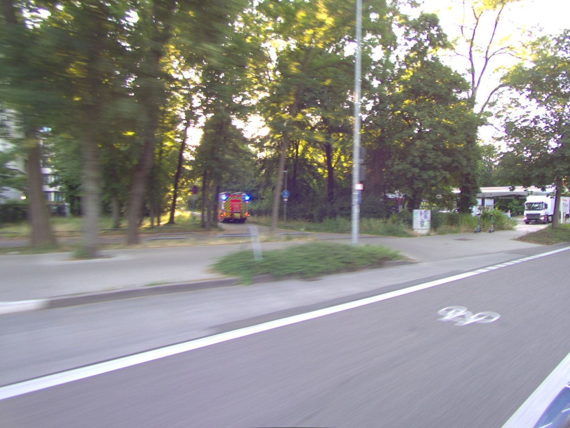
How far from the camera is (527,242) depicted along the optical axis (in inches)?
650

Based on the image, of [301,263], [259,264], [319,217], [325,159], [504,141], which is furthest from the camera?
[325,159]

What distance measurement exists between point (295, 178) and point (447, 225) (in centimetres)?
1887

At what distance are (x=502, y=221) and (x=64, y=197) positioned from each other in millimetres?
42715

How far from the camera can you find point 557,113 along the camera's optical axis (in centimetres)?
1595

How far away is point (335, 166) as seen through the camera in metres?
33.8

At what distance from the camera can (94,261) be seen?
8694mm

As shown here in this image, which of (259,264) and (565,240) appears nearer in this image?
(259,264)

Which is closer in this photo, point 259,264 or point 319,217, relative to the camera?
point 259,264

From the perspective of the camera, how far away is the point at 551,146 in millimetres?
18235

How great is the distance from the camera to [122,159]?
24222 millimetres

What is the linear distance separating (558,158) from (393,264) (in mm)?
13214

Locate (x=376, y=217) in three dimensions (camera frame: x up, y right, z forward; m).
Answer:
(-0.19, 5.53, 21.18)

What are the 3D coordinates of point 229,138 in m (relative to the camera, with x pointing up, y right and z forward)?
(5.39, -4.12, 26.42)

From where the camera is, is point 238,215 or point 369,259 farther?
point 238,215

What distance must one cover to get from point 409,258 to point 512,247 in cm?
693

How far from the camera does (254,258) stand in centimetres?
841

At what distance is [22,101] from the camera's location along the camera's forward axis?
22.2 ft

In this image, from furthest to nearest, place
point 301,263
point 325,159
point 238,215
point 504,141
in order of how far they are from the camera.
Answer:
point 238,215, point 325,159, point 504,141, point 301,263

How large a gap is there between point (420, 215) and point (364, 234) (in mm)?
3403

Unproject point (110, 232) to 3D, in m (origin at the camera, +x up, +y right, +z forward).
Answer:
(-1.05, -10.25, 21.05)

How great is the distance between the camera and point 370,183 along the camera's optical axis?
25238mm

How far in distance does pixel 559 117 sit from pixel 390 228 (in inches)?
374
